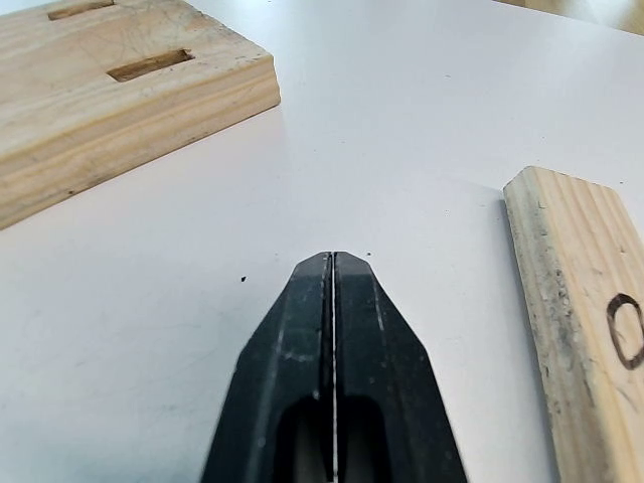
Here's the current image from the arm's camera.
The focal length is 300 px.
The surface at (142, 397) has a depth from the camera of 9.2 centimetres.
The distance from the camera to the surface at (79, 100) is 13.5 centimetres.
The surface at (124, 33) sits 17.3 centimetres from the camera.
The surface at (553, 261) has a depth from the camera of 10.6 centimetres.
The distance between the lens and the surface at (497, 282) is 12.0 centimetres.
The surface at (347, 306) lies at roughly 7.0 centimetres from the camera.
